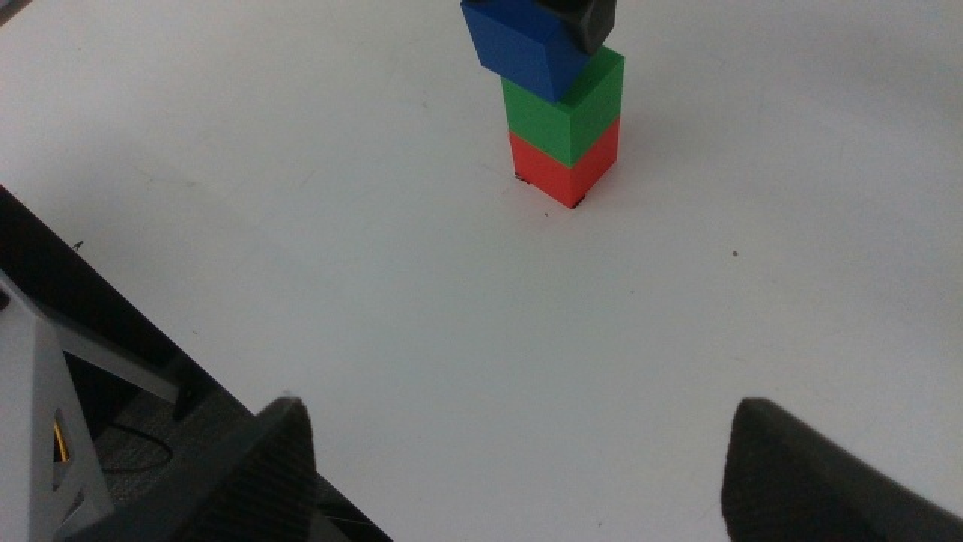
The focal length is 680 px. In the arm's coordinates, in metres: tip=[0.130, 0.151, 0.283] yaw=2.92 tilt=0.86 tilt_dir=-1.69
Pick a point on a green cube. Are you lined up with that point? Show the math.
Green cube: at (563, 125)
Where the gripper would land, going straight down: below the image
Gap right in the image ≈ 0.016 m
Gap up in the image ≈ 0.223 m
Image right, in the arm's axes = (cos(yaw), sin(yaw)) = (cos(2.92), sin(2.92)) = (-0.976, 0.220)
Image up, in the arm's axes = (-sin(yaw), cos(yaw)) = (-0.220, -0.976)
Move = gap right * image right + gap up * image up = 0.016 * (-0.976, 0.220) + 0.223 * (-0.220, -0.976) = (-0.065, -0.214) m
Goal = tip + move = (0.130, 0.151) + (-0.065, -0.214) = (0.065, -0.063) m
Length of the move = sqrt((-0.065)^2 + (-0.214)^2) = 0.224 m
Lined up (within 0.02 m)? 0.224 >= 0.02, so no
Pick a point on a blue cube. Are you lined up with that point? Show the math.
Blue cube: at (527, 45)
Where the gripper would land, going straight down: below the image
Gap right in the image ≈ -0.001 m
Gap up in the image ≈ 0.221 m
Image right, in the arm's axes = (cos(yaw), sin(yaw)) = (cos(2.92), sin(2.92)) = (-0.976, 0.220)
Image up, in the arm's axes = (-sin(yaw), cos(yaw)) = (-0.220, -0.976)
Move = gap right * image right + gap up * image up = -0.001 * (-0.976, 0.220) + 0.221 * (-0.220, -0.976) = (-0.048, -0.216) m
Goal = tip + move = (0.130, 0.151) + (-0.048, -0.216) = (0.082, -0.065) m
Length of the move = sqrt((-0.048)^2 + (-0.216)^2) = 0.221 m
Lined up (within 0.02 m)? 0.221 >= 0.02, so no
